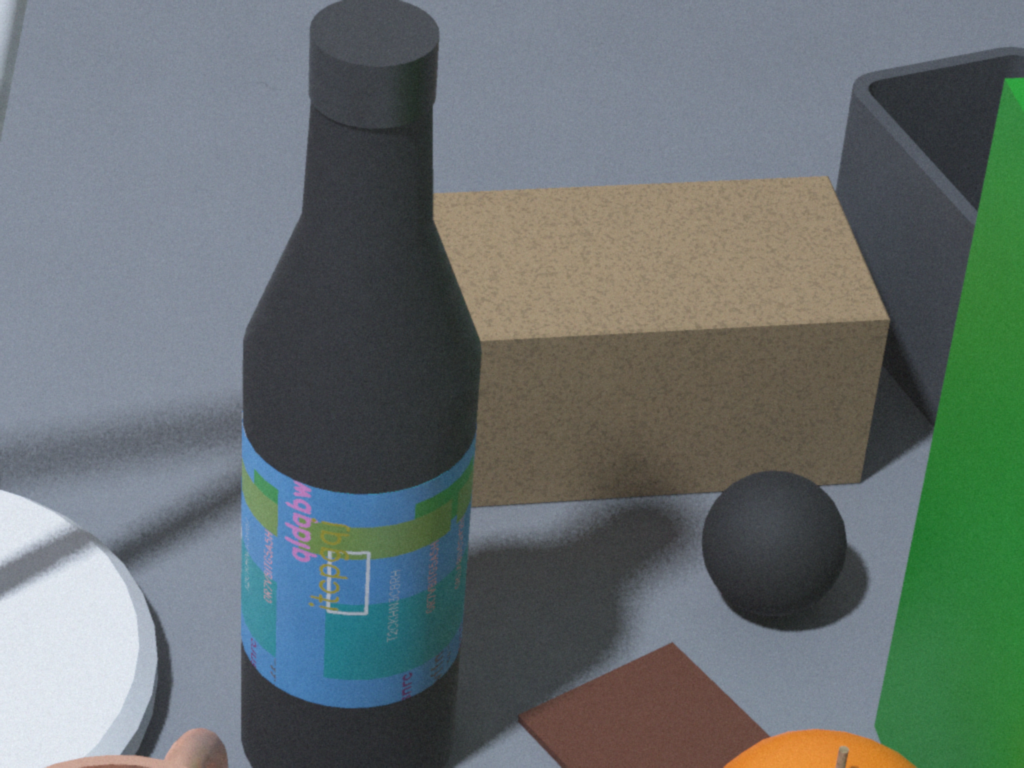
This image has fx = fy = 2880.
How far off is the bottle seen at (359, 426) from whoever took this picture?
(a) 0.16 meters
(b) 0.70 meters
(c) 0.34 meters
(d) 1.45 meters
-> b
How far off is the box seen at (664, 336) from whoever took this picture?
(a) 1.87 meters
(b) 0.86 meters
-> b
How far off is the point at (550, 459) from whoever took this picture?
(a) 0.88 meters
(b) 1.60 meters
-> a
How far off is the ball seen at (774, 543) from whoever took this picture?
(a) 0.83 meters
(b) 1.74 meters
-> a
